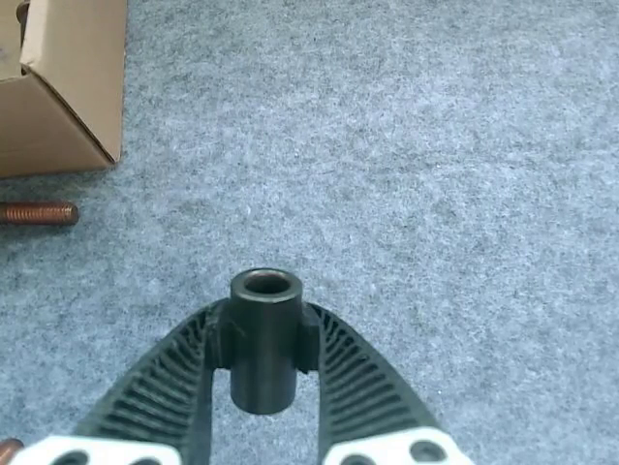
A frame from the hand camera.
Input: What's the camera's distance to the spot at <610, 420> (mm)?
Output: 160
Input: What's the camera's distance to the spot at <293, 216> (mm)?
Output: 188
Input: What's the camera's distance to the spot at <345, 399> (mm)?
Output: 89
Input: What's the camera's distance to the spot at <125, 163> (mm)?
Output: 198
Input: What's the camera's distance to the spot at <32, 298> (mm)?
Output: 179
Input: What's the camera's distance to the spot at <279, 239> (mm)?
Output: 185
